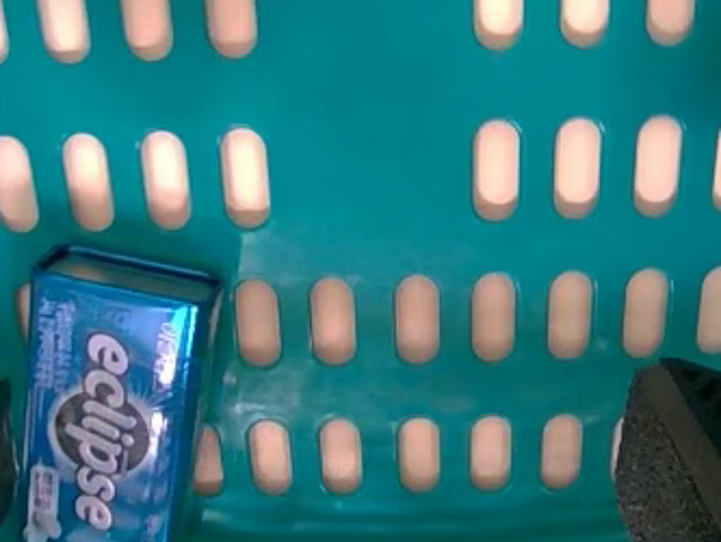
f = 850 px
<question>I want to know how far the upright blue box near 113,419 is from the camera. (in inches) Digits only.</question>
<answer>7.5</answer>
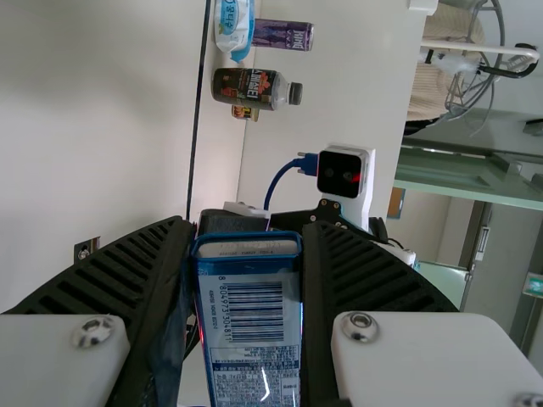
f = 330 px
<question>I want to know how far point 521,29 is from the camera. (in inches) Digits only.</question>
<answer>69.8</answer>
